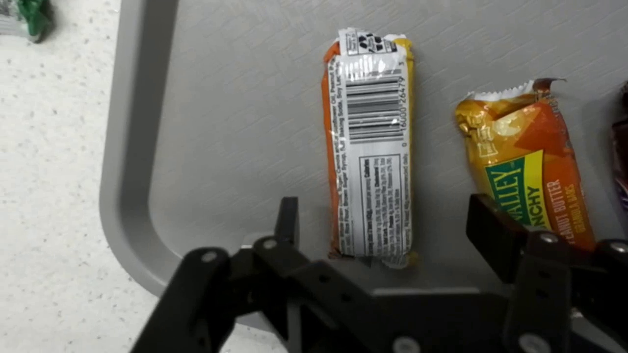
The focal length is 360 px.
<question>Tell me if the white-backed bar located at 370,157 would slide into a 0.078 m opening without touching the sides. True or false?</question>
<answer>true</answer>
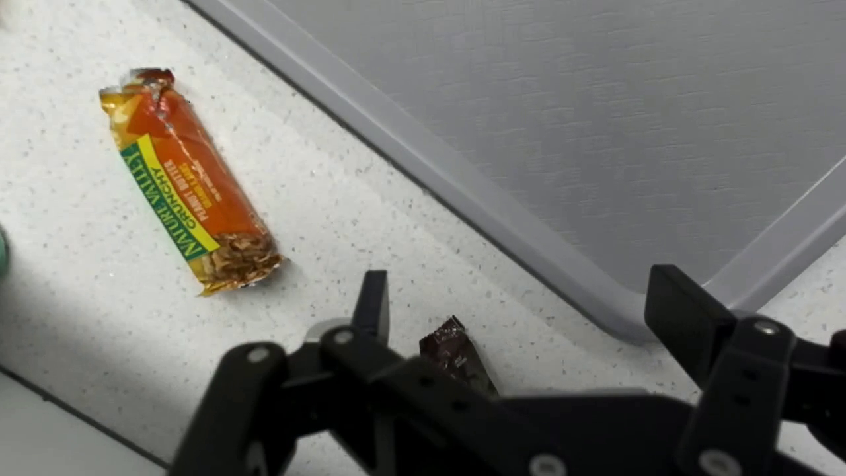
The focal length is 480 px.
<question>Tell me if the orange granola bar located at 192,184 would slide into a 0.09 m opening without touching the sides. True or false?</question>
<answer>true</answer>
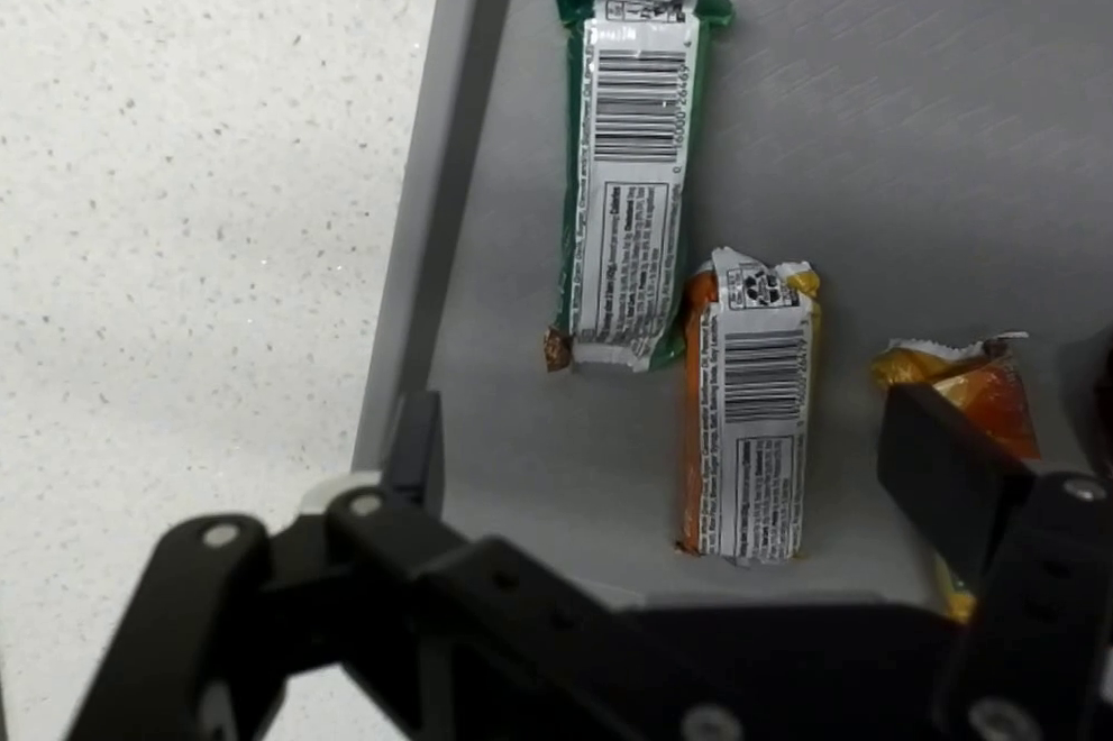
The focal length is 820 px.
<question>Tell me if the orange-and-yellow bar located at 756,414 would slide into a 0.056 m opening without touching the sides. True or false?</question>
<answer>true</answer>
